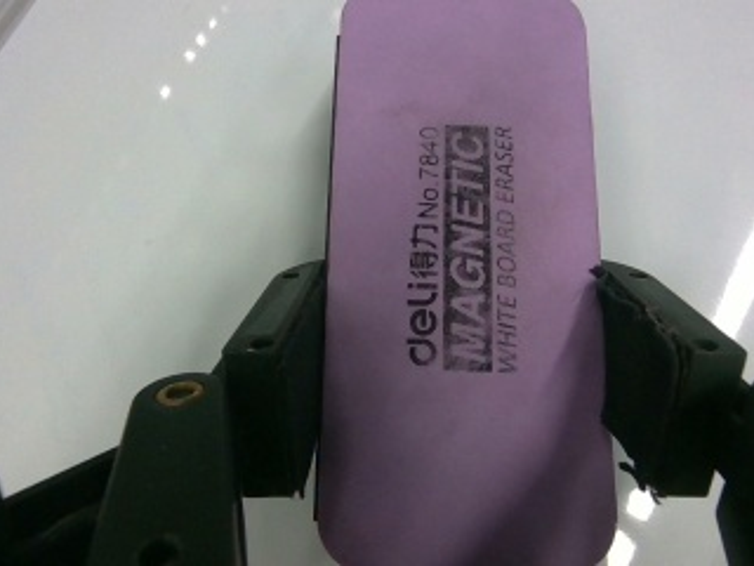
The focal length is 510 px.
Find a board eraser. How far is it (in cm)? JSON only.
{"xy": [467, 465], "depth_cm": 7.5}
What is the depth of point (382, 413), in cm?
7.7
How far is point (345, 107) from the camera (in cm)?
8.7
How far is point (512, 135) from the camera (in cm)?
8.7
